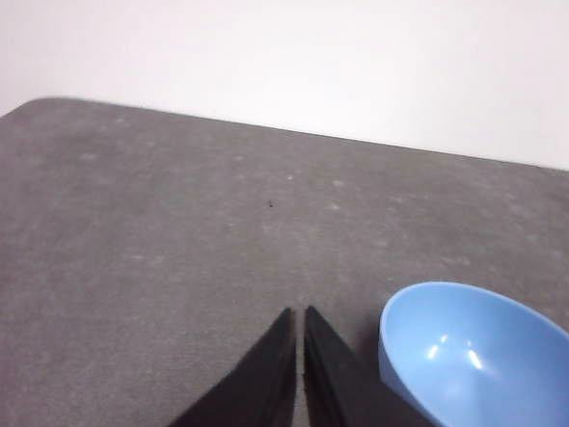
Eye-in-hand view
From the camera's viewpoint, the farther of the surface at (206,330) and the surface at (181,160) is the surface at (181,160).
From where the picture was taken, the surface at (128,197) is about 45 centimetres away.
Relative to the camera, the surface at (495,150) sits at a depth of 78 centimetres.
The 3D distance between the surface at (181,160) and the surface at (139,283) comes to 25 centimetres.
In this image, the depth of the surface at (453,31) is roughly 68 centimetres.
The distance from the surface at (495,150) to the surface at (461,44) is 21 centimetres.
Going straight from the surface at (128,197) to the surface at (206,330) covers 20 centimetres.
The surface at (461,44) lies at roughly 69 centimetres from the camera.
